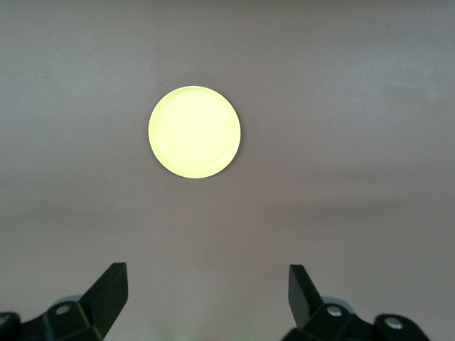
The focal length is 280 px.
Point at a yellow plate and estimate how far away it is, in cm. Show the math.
Position in the image: (193, 124)
Endpoints: (148, 132), (239, 132)
Size in the image = 239 - 148 = 91 px
Physical size ≈ 18.4 cm
Depth = focal length * physical size / size in the image = 280 * 18.4 / 91 = 56.6 cm
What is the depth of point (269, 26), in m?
0.528
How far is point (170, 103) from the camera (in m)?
0.550
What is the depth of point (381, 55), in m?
0.539
